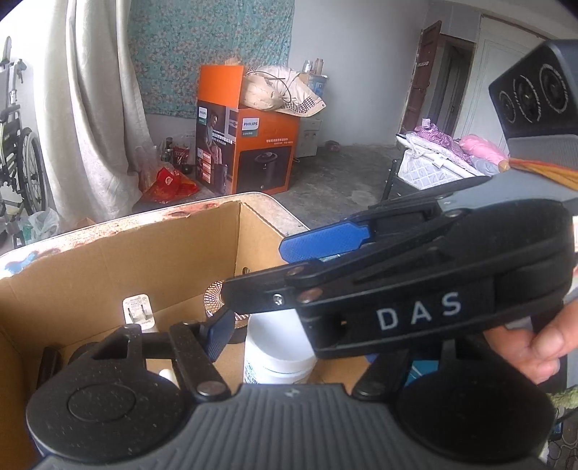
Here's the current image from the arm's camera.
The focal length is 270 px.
From where the picture was taken, the spot at (392, 385) is about 60 mm away.
For the spot at (440, 374) versus the spot at (154, 123), the deeper object is the spot at (154, 123).
Seen from the camera, the spot at (233, 86) lies at a depth of 1118 mm.
In this photo, of the spot at (76, 144) and the spot at (323, 72), the one closer to the camera is the spot at (76, 144).
From where the picture was taken, the spot at (234, 188) is about 1410 mm away.
The estimated distance from the spot at (233, 86) to the spot at (392, 385) is 1367 mm.
